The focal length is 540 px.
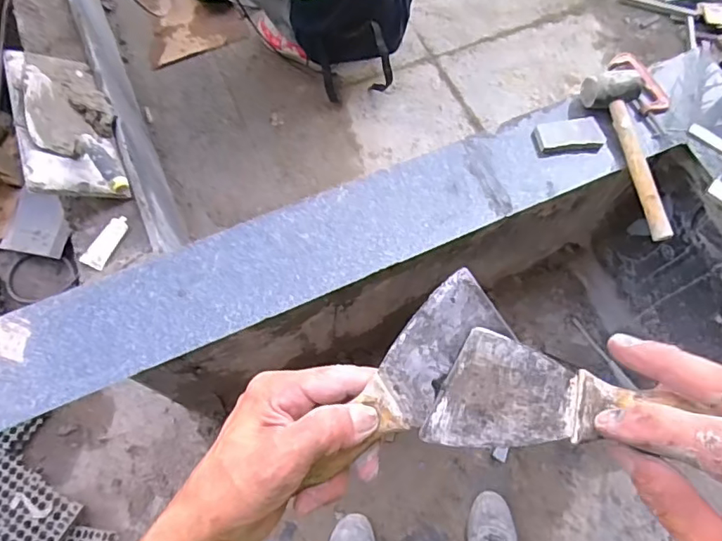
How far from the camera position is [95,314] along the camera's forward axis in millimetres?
891

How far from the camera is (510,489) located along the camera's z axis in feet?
4.640

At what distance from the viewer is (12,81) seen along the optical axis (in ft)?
3.262

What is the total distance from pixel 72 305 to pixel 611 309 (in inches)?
54.57

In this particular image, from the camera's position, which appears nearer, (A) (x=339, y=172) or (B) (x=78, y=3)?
(B) (x=78, y=3)

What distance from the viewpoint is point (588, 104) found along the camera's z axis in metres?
1.064

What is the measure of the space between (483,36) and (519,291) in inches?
33.70

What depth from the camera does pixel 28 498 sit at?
1.318 m

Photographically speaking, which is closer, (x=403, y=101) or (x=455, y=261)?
(x=455, y=261)

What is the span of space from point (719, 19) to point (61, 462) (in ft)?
7.789

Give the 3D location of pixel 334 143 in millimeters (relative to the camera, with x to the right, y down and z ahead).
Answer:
(-75, -369, 1571)

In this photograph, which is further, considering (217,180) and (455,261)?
(217,180)

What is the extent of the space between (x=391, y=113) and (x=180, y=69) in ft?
2.255

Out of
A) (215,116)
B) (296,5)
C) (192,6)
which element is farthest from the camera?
(192,6)

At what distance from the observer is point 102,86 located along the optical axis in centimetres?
110.7

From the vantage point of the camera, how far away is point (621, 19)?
185.0cm

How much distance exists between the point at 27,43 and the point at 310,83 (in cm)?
74.0

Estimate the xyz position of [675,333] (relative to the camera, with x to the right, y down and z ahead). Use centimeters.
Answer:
(82.0, 16.4, 139.1)

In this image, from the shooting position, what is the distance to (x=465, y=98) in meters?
1.656

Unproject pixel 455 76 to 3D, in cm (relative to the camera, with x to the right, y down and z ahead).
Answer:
(29.8, -61.4, 170.1)

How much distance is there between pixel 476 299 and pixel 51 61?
3.748ft

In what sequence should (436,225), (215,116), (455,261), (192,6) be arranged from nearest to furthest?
1. (436,225)
2. (455,261)
3. (215,116)
4. (192,6)

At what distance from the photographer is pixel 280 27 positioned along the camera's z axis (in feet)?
5.303
